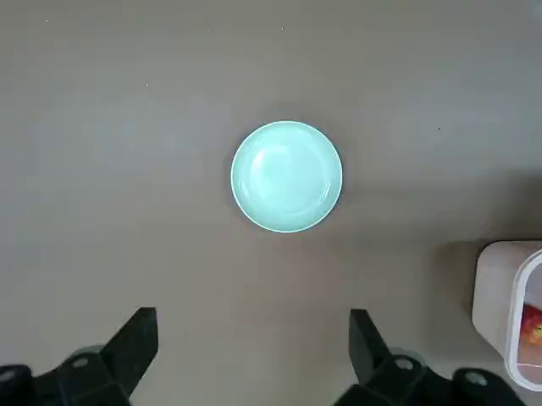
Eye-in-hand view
Question: I'd like the distance from the camera to the point at [191, 22]. Answer in mm. Tell me briefly.
Answer: About 573 mm.

Question: Find the depth of the point at [425, 284]. Answer in mm. Tell me briefly.
Answer: Its depth is about 645 mm.

Question: What's the distance from my viewpoint to the point at [102, 203] (mm)? Tell me briefly.
Answer: Around 615 mm.

Question: In this image, which is closer: the point at [246, 362] or the point at [381, 15]? Tell me briefly.
Answer: The closer one is the point at [381, 15].

Question: Based on this photo, what's the distance between the point at [246, 362] and the point at [425, 284] (mm)? Tell me briefly.
Answer: Approximately 390 mm.

Question: how far between the point at [100, 282] and the point at [102, 203]
Answer in mm. Tell me briefly.
Answer: Approximately 155 mm.

Question: What's the distance from my viewpoint to the point at [100, 282] (mm)? Tell me briefly.
Answer: Its depth is about 636 mm.

